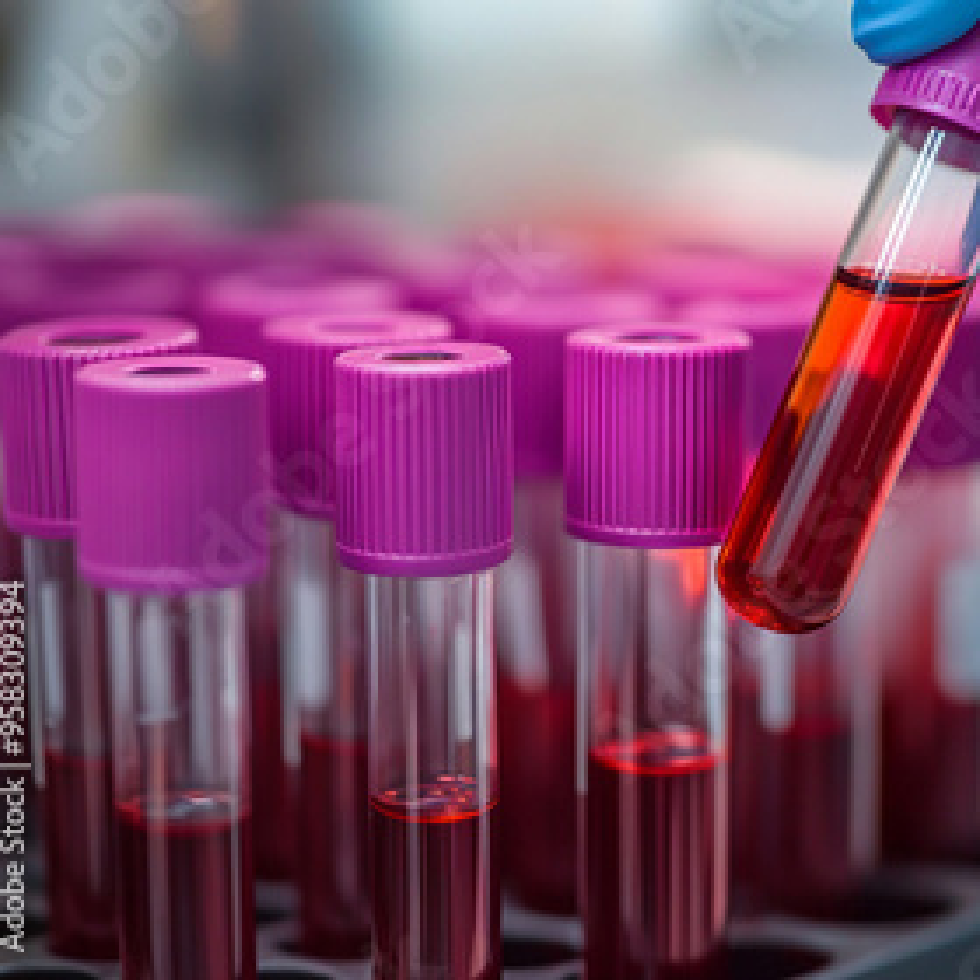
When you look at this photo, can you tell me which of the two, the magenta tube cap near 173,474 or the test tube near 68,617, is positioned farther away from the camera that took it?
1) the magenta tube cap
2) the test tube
2) the test tube
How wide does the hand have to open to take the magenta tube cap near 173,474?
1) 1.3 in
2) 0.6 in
2) 0.6 in
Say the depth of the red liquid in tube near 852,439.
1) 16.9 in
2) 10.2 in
2) 10.2 in
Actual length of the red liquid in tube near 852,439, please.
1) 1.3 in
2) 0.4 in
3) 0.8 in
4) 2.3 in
1) 1.3 in
